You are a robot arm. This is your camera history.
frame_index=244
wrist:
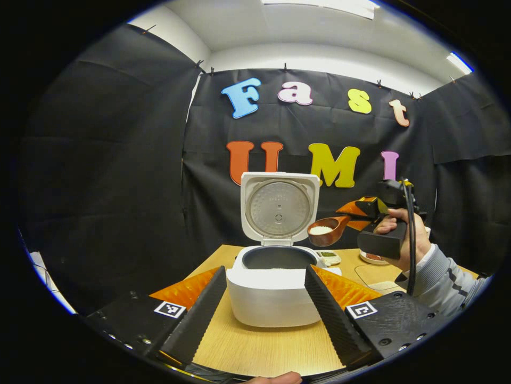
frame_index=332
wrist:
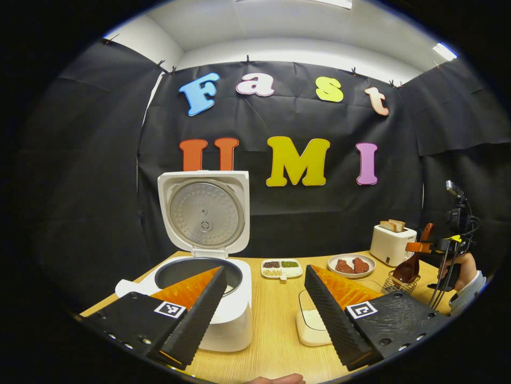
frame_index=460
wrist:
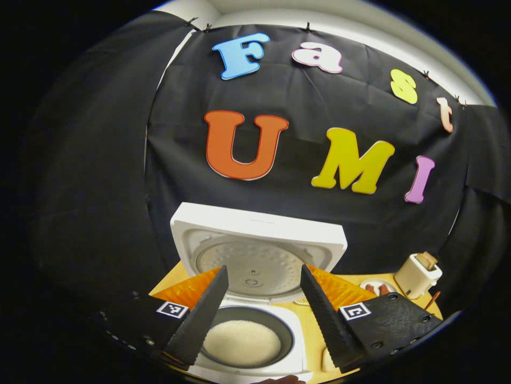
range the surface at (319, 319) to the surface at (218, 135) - 64.3 centimeters
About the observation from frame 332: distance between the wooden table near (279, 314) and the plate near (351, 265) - 38.7 centimeters
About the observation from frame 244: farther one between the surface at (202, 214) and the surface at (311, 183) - The surface at (202, 214)
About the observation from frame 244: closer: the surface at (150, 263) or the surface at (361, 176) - The surface at (150, 263)
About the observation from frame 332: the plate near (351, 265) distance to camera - 52.2 centimeters
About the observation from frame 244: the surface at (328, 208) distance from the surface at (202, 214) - 73.8 centimeters
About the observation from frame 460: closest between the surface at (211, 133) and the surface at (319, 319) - The surface at (319, 319)
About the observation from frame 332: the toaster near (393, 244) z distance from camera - 44.7 centimeters
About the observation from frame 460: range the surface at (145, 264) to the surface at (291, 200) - 79.4 centimeters
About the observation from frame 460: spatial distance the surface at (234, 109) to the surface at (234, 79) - 15.3 centimeters
